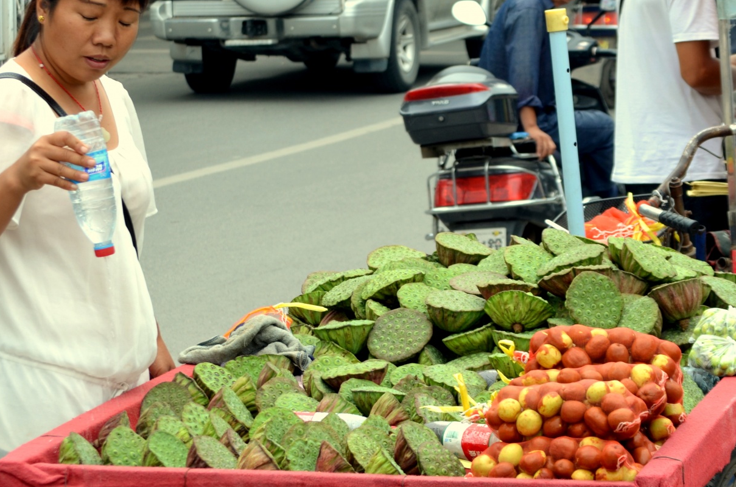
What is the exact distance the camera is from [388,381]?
10.7ft

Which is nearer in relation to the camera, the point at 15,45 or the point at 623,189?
the point at 15,45

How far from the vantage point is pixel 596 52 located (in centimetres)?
749

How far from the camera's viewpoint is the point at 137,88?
14388mm

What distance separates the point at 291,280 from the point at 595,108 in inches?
71.6

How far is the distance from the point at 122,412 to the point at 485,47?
14.7ft

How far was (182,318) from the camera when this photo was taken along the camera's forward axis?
656 centimetres

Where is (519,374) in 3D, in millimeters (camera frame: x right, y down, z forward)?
(351, 304, 3243)

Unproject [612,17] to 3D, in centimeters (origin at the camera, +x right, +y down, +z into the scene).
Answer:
(208, -193, 1190)

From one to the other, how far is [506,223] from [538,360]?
3.47m

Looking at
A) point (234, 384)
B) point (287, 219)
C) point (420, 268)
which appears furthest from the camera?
point (287, 219)

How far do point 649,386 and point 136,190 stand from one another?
3.59ft

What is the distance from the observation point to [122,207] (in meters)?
2.84

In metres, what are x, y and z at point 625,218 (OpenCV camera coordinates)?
(0.80, -0.08, 4.32)

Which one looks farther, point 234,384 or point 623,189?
point 623,189

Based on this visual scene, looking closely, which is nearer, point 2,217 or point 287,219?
point 2,217

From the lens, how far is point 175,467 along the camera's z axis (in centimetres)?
268

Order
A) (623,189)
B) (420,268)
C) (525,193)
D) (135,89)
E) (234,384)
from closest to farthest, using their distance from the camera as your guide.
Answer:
1. (234,384)
2. (420,268)
3. (623,189)
4. (525,193)
5. (135,89)

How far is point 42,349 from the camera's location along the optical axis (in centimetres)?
270

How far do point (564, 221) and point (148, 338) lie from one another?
2822 mm

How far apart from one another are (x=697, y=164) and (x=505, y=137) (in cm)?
164

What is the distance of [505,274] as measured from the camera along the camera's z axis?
3774 millimetres

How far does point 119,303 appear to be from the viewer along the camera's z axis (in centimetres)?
278
